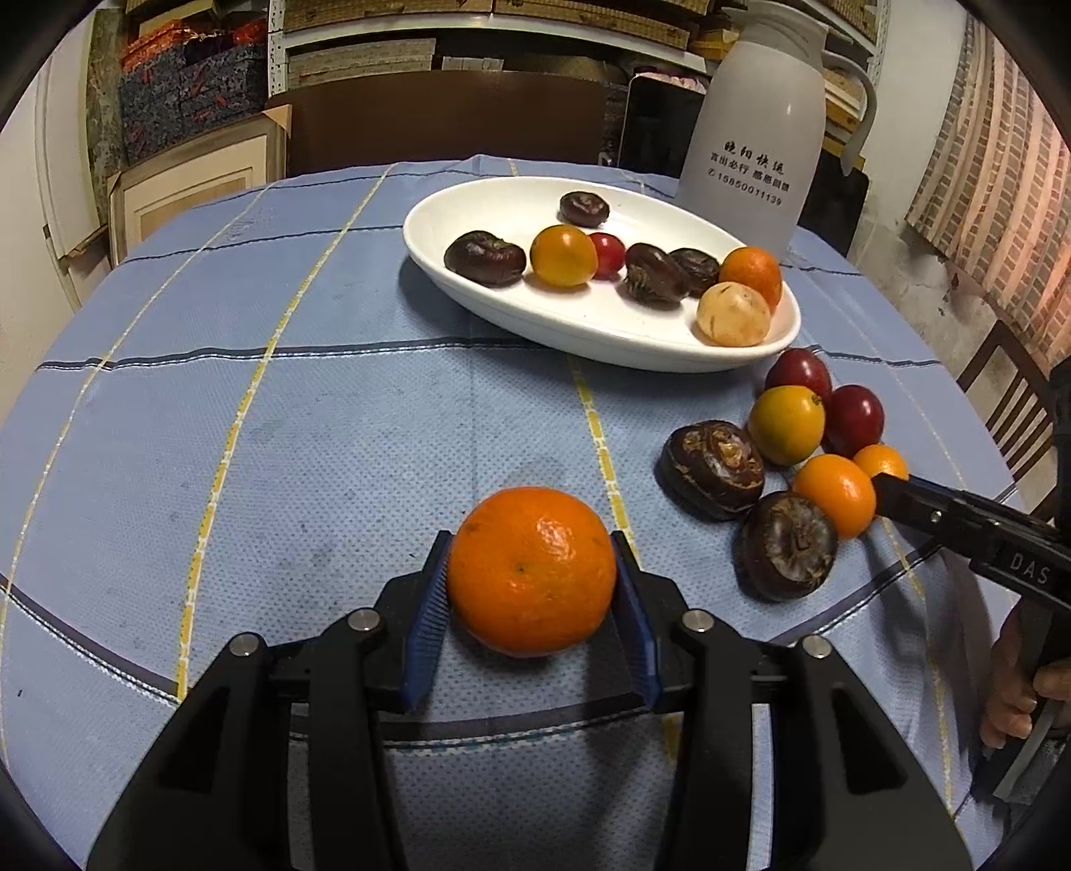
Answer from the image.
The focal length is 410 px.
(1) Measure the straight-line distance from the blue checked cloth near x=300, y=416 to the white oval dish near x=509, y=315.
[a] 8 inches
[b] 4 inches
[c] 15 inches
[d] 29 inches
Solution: [b] 4 inches
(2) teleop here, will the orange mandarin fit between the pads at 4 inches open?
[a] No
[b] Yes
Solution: [b] Yes
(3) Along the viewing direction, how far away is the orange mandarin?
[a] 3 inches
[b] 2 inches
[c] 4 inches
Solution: [c] 4 inches
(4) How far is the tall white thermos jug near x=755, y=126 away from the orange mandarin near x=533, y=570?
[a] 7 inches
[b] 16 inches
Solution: [b] 16 inches
